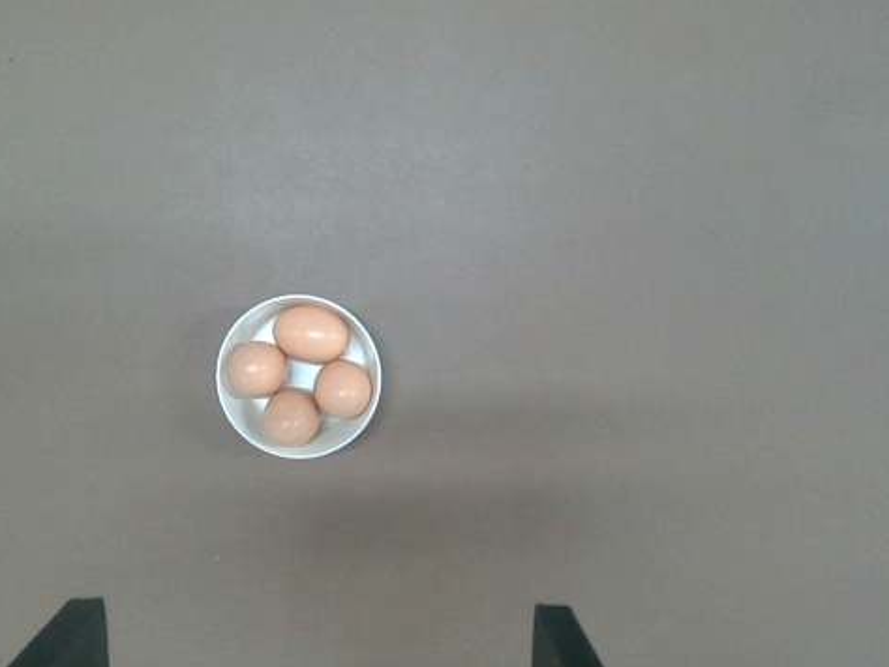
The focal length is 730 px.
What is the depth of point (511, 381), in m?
0.566
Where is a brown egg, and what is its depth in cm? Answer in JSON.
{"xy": [291, 415], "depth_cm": 52.4}
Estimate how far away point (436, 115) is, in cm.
54.6
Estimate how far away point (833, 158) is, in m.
0.544
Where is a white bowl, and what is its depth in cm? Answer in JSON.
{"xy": [254, 326], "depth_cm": 54.0}
